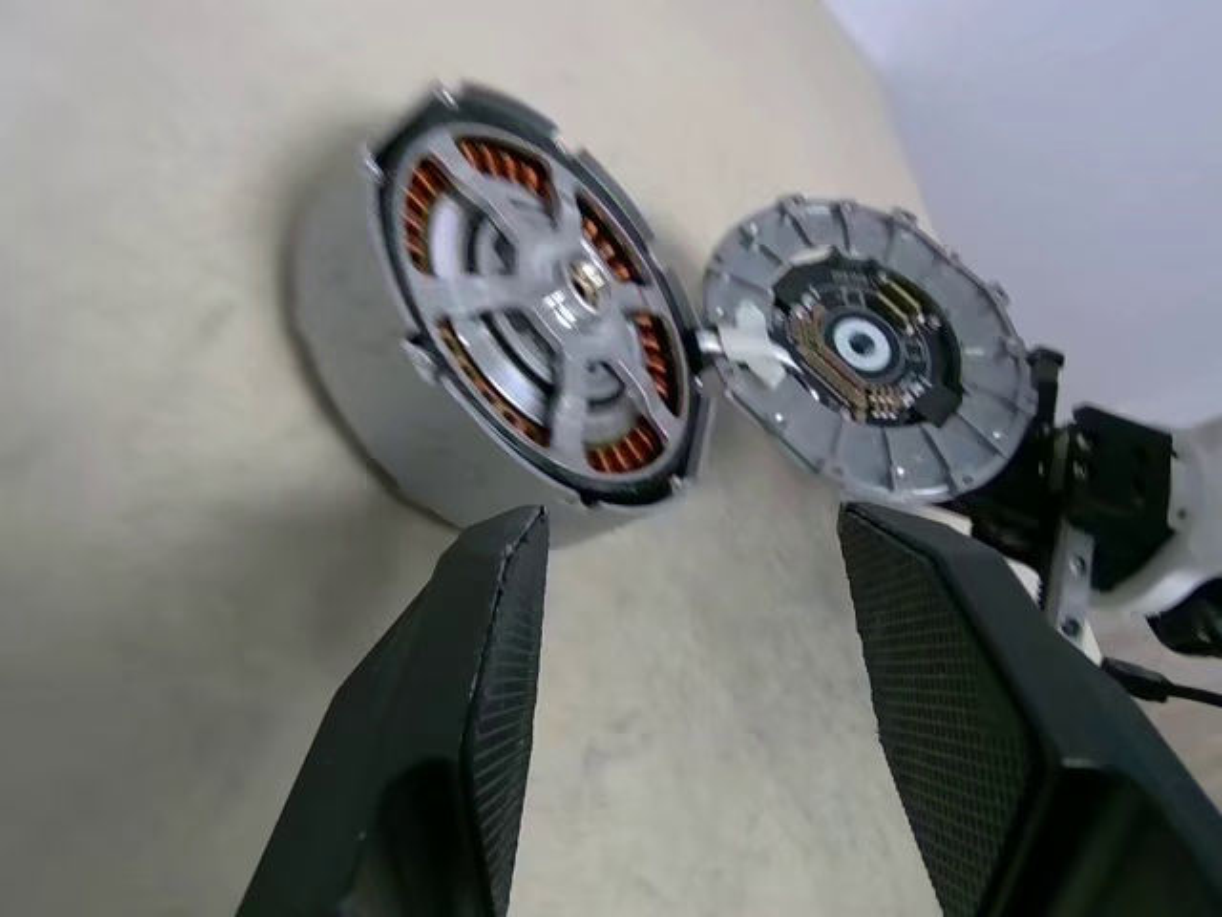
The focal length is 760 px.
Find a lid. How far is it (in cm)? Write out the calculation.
Location: (854, 339)
Edge pixels: (729, 235), (1005, 462)
Size in the image = sqrt((1005 - 729)^2 + (462 - 235)^2) = 357 px
Actual size: about 9.0 cm
Distance = focal length * actual size / size in the image = 760 * 9.0 / 357 = 19.2 cm
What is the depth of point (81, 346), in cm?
10.0
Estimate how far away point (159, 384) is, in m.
0.11
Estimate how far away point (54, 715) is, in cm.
8.2
